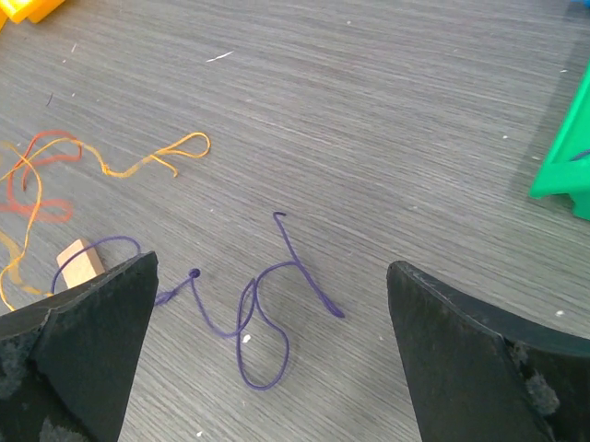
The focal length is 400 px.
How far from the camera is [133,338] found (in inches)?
4.94

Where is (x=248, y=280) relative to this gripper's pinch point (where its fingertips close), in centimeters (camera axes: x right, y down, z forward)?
(-2.1, 2.2, 11.4)

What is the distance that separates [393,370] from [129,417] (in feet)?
0.56

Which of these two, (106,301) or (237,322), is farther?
(237,322)

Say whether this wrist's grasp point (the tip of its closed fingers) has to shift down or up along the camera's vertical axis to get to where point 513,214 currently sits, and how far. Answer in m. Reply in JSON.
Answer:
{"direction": "up", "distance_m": 0.021}

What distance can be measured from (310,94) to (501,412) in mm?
265

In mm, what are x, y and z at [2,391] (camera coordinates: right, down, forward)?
(-50, 29, 65)

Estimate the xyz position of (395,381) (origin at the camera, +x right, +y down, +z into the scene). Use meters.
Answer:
(0.055, 0.088, 0.218)

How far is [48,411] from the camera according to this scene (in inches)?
3.11

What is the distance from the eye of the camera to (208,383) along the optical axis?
0.804 feet

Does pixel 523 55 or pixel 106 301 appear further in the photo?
pixel 523 55

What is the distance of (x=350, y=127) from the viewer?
0.28 m

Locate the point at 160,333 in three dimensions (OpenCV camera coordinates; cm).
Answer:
(-9.1, 7.7, 26.6)

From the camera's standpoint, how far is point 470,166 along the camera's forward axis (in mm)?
250

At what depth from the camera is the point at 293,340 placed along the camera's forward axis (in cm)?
24.1

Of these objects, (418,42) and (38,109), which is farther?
(38,109)

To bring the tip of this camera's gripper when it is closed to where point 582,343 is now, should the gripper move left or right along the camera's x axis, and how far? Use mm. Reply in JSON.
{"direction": "right", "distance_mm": 62}

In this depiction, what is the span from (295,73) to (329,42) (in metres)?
0.04

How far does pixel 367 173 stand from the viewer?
0.878 ft

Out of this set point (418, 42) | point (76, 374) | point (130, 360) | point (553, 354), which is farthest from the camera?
point (418, 42)

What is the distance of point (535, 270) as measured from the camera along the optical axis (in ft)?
0.72

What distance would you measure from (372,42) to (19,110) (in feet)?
1.18

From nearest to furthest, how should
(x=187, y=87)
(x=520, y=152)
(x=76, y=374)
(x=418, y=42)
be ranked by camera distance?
(x=76, y=374)
(x=520, y=152)
(x=418, y=42)
(x=187, y=87)

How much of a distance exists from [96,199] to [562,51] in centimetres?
35.6

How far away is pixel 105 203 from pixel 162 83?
0.396ft

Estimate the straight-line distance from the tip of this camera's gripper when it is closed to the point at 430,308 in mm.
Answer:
61

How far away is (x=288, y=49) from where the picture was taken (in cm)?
32.7
